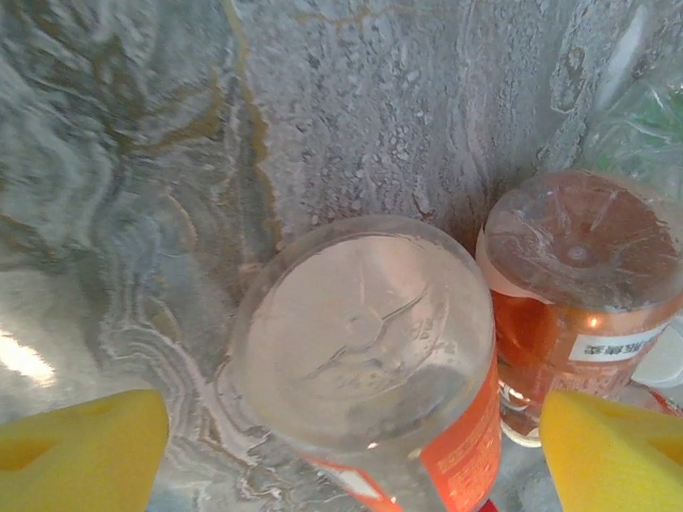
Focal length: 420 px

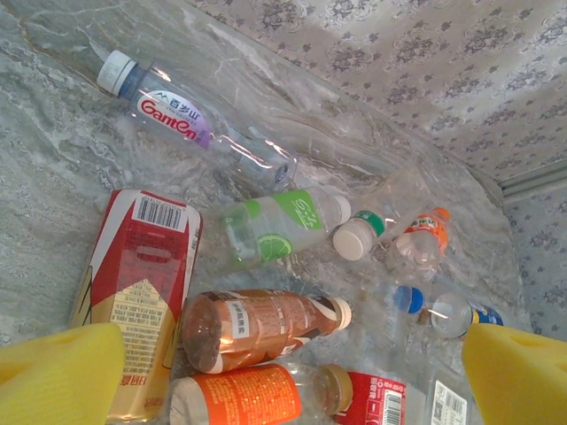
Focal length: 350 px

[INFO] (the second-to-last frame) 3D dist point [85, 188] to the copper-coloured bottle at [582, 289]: 11.9 centimeters
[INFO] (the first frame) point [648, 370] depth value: 23.5 centimeters
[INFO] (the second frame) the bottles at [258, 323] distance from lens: 25.1 centimeters
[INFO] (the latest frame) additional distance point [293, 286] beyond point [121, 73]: 8.8 centimeters
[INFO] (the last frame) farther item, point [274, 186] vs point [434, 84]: Point [434, 84]
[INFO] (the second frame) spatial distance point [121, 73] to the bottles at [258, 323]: 21.8 centimeters
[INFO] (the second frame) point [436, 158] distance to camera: 61.3 centimeters
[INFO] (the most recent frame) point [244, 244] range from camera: 27.1 centimeters
